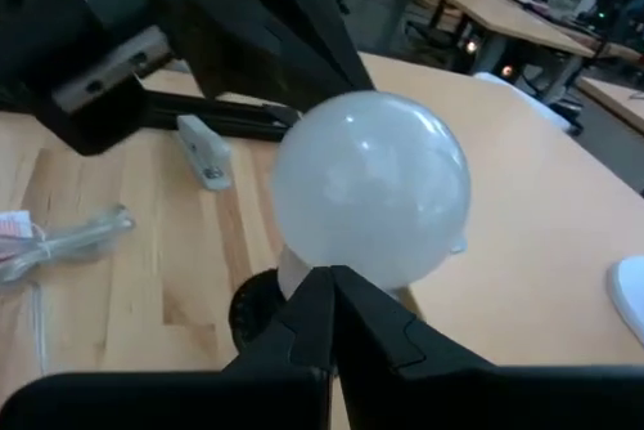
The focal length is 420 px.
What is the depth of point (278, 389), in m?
0.034
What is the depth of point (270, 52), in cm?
14.3
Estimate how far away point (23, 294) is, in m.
0.353
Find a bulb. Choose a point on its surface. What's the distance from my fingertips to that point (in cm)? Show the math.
Where the fingertips would meet: at (342, 282), depth ≈ 10.9 cm
Bulb: at (370, 175), depth ≈ 11.6 cm
Ahead = object depth - fingertip depth = 11.6 - 10.9 = 0.7 cm
Right of the fingertips ≈ 0.9 cm
Down from the fingertips ≈ -2.8 cm
Total distance = √(ahead² + right² + down²) = √(0.7² + 0.9² + (-2.8)²) = 3.0 cm
